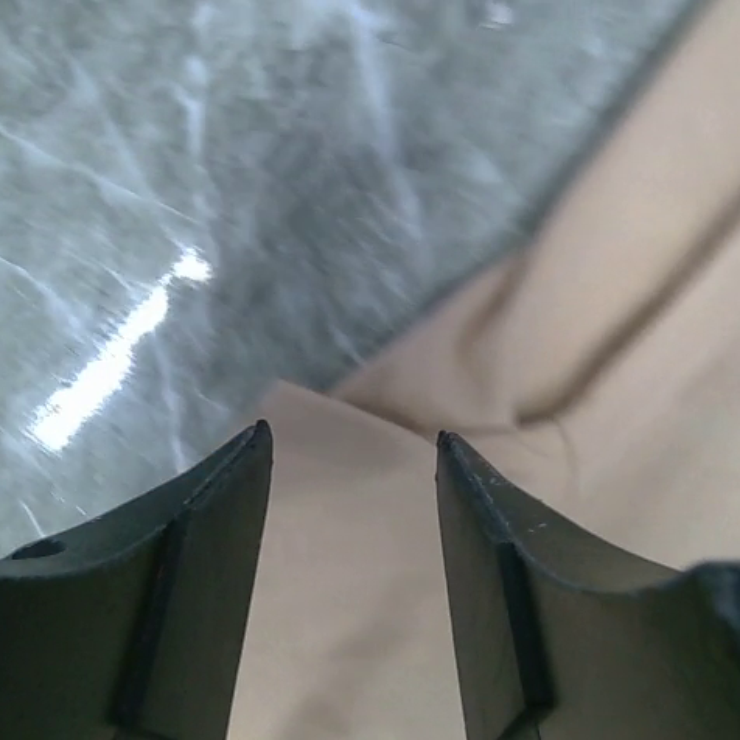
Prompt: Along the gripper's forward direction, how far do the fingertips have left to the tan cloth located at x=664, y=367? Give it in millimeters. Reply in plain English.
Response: Ignoring sideways offset, the tan cloth located at x=664, y=367 is ahead of the fingertips along the gripper's pointing direction by 58 mm.

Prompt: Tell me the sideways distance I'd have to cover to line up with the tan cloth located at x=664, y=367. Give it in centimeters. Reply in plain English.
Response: The side-to-side move that centers the gripper on the tan cloth located at x=664, y=367 is 10.7 cm to the right.

